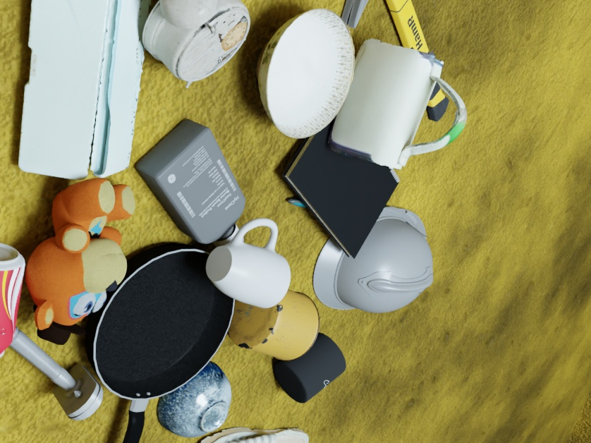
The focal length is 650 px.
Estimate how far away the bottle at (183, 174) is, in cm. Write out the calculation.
Opposite edges: (161, 139), (231, 235)
Actual size ≈ 14.0 cm
Size in the image = √((231 - 161)² + (235 - 139)²) = 119 px
Distance = focal length · actual size / size in the image = 650 · 14.0 / 119 = 76.5 cm
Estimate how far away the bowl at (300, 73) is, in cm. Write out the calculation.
Opposite edges: (306, 11), (306, 137)
Actual size ≈ 14.9 cm
Size in the image = 137 - 11 = 126 px
Distance = focal length · actual size / size in the image = 650 · 14.9 / 126 = 76.9 cm
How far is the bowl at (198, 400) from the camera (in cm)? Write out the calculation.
Opposite edges: (161, 425), (227, 378)
Actual size ≈ 11.4 cm
Size in the image = √((227 - 161)² + (425 - 378)²) = 81 px
Distance = focal length · actual size / size in the image = 650 · 11.4 / 81 = 91.5 cm
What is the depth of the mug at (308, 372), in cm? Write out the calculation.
Opposite edges: (279, 386), (341, 351)
Actual size ≈ 11.5 cm
Size in the image = √((341 - 279)² + (386 - 351)²) = 71 px
Distance = focal length · actual size / size in the image = 650 · 11.5 / 71 = 105.3 cm
